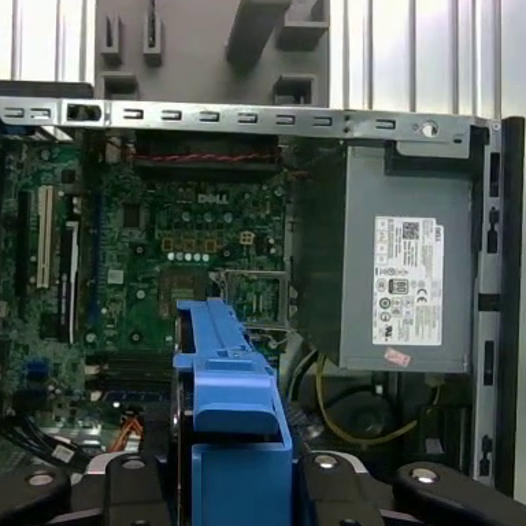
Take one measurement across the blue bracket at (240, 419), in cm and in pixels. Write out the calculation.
True span ~ 2.0 cm
Opposite edges: (194, 424), (284, 415)
Apparent span = sqrt((284 - 194)**2 + (424 - 415)**2) = 90 px
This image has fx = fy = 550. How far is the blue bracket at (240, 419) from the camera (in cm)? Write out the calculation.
Distance from the camera = focal length * true span / apparent span = 550 * 2.0 / 90 = 12.2 cm
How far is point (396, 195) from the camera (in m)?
0.330
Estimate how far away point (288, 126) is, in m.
0.316
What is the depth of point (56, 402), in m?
0.460
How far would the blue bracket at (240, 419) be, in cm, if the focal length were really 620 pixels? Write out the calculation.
Distance from the camera = focal length * true span / apparent span = 620 * 2.0 / 90 = 13.8 cm
